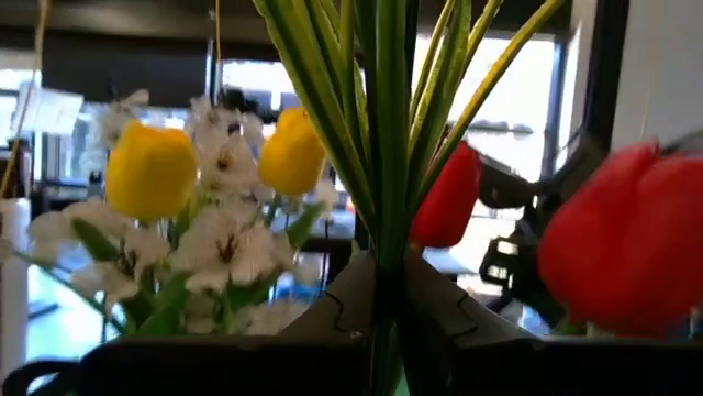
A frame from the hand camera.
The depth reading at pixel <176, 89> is 2.4m.
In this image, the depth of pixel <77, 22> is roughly 2.3m.
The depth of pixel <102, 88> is 2.3m.
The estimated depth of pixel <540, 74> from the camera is 2.6m.
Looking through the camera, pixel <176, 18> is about 2.3m away.
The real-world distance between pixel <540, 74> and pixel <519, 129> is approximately 0.4m.
